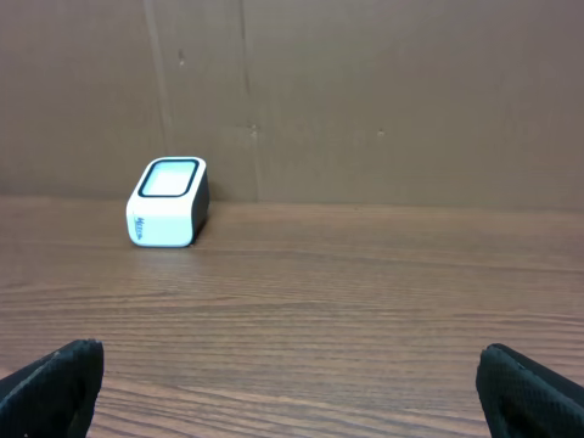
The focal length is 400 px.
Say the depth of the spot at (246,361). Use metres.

0.340

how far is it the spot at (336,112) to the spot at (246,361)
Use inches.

15.0

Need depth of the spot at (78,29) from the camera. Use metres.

0.590

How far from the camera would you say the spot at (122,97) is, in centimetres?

62.5

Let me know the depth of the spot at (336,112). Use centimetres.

57.7

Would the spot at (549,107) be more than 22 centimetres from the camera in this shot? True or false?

True

